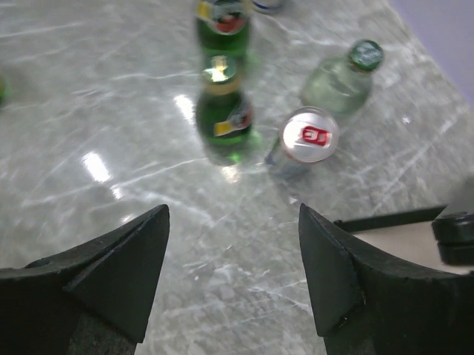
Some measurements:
From the middle of the image, which direction, right or left, should a sideways sweep go so that it reaches the border having never met the green bottle near (338,88)?
(a) left
(b) right
-> a
Within the frame, could more equal-width items be lined up side by side to the right of the green bottle near (338,88) than to its left?
(a) yes
(b) no
-> b
